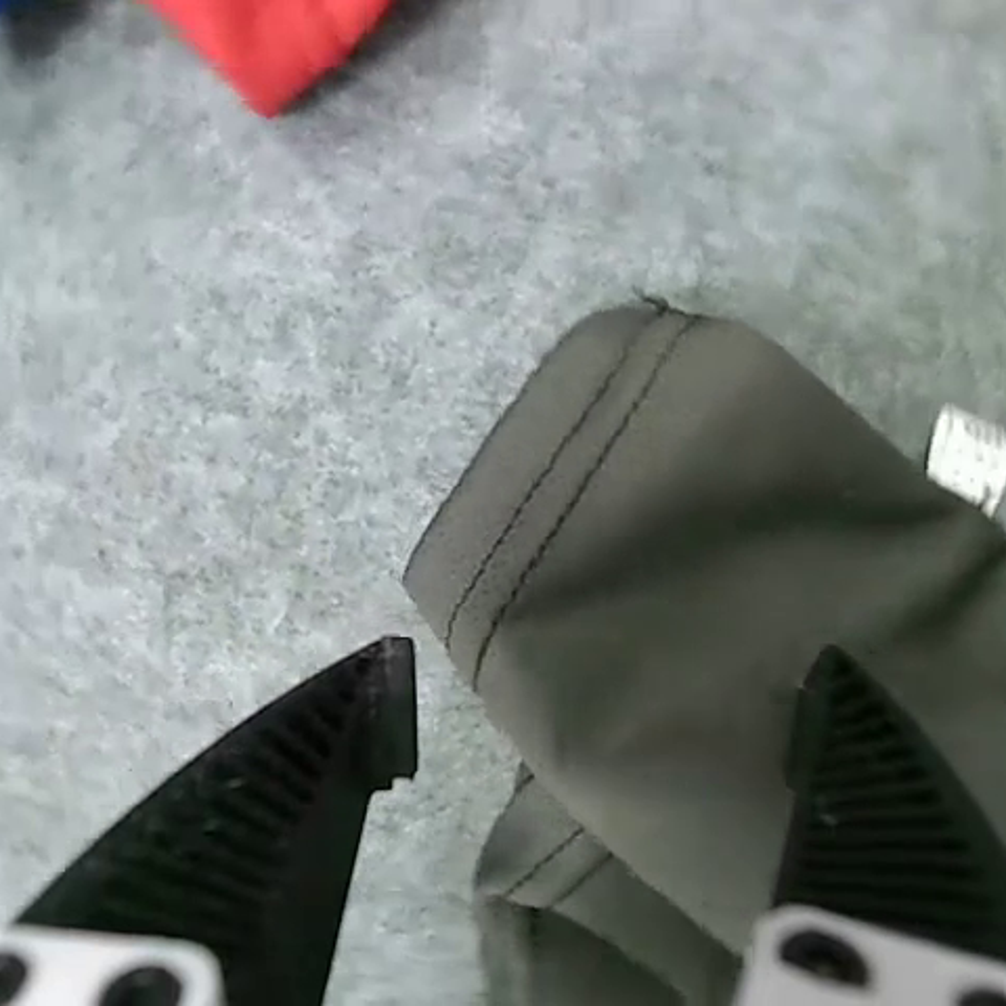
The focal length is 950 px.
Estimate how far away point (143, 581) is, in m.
0.171
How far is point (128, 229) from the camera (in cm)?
15.7
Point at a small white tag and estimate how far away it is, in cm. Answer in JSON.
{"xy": [973, 455], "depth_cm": 15.9}
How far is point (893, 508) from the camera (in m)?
0.153
